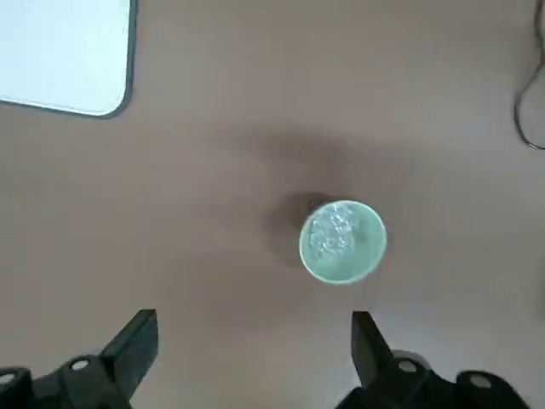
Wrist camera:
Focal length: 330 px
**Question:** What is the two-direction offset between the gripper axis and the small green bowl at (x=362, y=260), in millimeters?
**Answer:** right by 134, down by 67

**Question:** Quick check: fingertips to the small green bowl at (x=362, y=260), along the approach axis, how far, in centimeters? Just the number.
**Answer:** 33.1

